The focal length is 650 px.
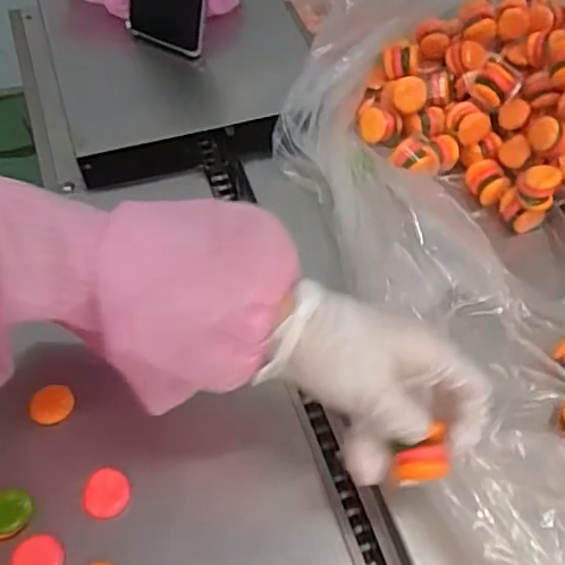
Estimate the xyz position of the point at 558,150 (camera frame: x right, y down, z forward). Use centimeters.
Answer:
(22.0, -10.5, 49.9)

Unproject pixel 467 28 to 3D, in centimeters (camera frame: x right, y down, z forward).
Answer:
(16.7, -22.6, 57.2)

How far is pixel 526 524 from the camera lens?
14.57 inches

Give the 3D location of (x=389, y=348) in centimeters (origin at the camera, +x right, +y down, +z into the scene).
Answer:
(5.3, 3.2, 30.8)

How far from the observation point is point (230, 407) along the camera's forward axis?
0.439 m

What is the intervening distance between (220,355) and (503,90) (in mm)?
378

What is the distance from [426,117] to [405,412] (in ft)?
1.105

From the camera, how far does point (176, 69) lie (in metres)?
0.620

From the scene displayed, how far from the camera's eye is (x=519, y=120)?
0.546m

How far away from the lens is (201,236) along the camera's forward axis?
0.327 m

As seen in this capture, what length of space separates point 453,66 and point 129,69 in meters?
0.307

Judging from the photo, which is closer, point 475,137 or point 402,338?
point 402,338

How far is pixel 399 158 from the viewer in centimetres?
52.7

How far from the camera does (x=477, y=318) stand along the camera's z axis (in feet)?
1.386

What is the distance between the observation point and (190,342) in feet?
0.967

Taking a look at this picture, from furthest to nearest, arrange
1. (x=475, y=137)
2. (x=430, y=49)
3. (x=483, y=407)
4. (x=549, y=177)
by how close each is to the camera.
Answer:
(x=430, y=49)
(x=475, y=137)
(x=549, y=177)
(x=483, y=407)

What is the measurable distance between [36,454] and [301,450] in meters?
0.174

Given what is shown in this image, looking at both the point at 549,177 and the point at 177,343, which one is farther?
the point at 549,177

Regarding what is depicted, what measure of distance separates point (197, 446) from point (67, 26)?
44.9cm

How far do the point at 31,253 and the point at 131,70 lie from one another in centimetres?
37.3

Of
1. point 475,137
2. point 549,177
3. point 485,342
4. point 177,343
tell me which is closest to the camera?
point 177,343

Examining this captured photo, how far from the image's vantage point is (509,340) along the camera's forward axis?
43.6 cm

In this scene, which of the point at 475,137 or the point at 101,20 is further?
the point at 101,20
